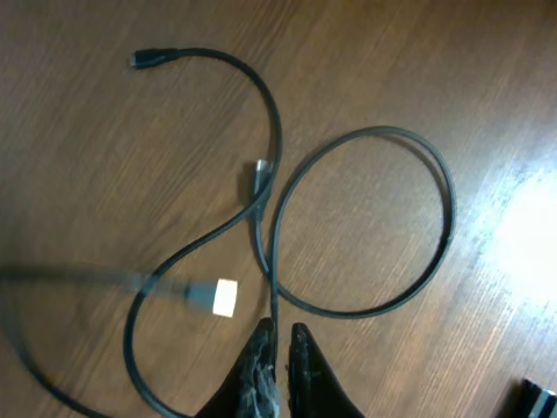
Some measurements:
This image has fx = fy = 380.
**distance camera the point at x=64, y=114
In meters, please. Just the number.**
0.357

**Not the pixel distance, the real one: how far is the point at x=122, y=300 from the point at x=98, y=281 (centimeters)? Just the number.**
2.9

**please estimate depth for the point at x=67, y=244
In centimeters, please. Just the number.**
34.7

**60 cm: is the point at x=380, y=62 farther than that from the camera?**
No.

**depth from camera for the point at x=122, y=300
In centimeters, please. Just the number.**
33.8

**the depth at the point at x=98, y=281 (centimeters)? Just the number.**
34.2

